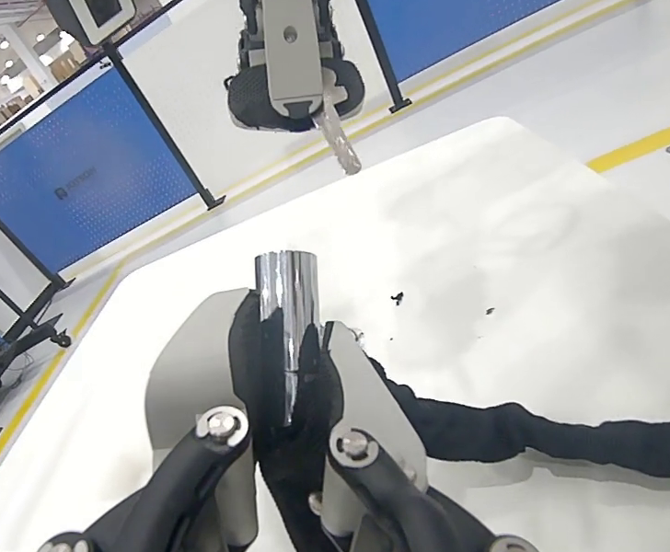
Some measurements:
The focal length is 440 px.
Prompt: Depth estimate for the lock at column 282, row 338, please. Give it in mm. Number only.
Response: 120

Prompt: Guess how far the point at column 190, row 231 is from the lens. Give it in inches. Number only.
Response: 123.3

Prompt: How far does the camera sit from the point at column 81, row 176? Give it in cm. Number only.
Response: 317.3

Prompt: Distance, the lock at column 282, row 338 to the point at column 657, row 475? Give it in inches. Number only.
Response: 6.8

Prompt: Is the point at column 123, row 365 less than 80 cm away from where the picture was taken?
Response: yep

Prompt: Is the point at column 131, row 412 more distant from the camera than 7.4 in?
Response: yep

